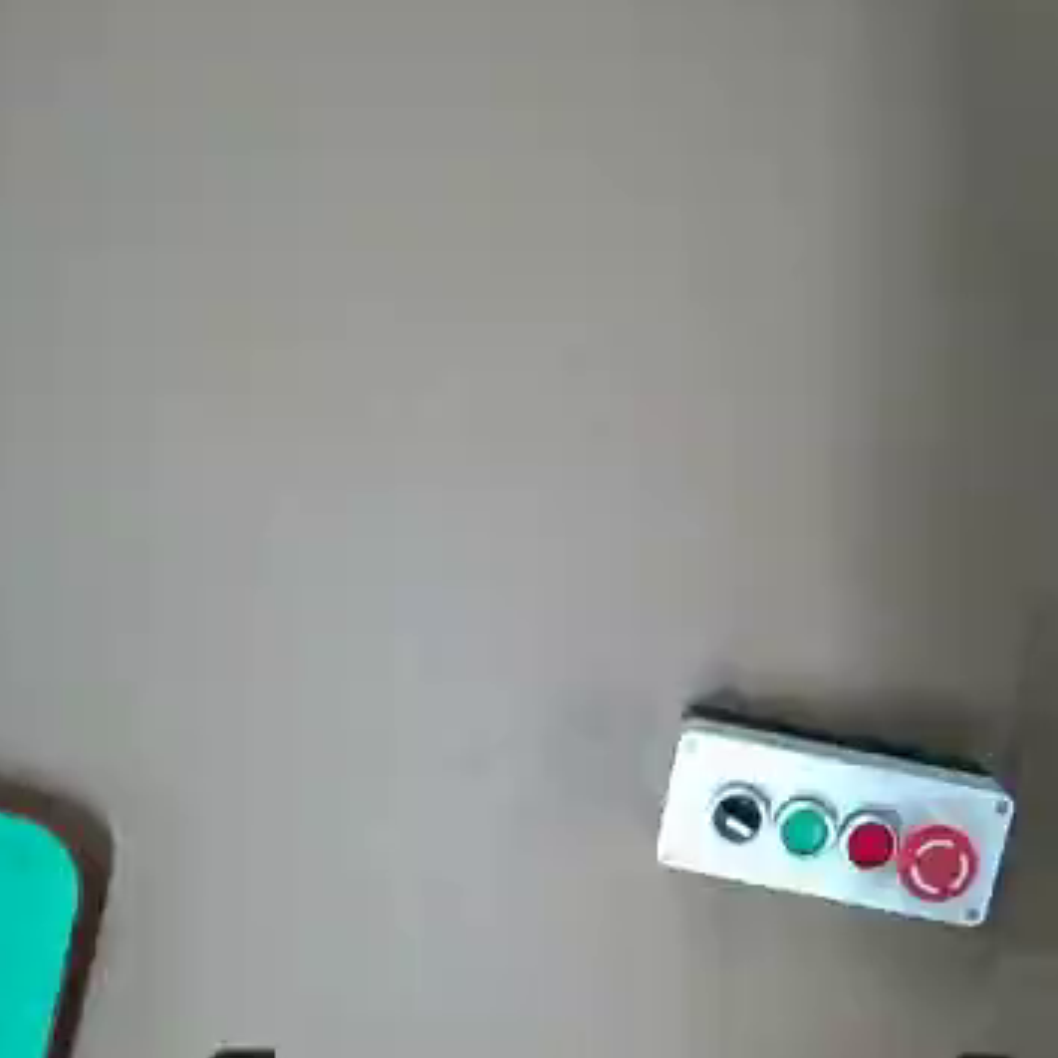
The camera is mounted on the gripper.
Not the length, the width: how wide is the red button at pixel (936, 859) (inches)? 1.4 inches.
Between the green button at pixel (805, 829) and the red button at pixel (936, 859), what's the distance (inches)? 2.5 inches.
